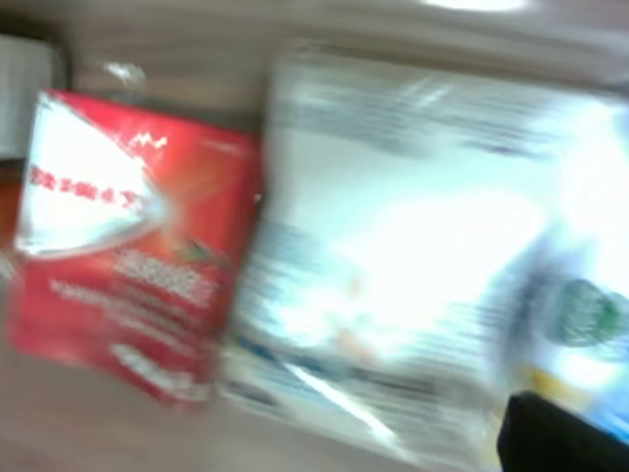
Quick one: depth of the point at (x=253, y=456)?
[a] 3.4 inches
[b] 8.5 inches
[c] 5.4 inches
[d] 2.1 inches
b
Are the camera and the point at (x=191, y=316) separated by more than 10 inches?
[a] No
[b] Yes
a
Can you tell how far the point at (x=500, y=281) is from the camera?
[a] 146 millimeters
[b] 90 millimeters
a
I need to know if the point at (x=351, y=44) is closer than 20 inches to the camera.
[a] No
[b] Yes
b
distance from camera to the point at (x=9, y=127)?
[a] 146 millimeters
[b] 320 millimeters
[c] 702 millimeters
a
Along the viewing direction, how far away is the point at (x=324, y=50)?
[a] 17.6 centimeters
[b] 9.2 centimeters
a
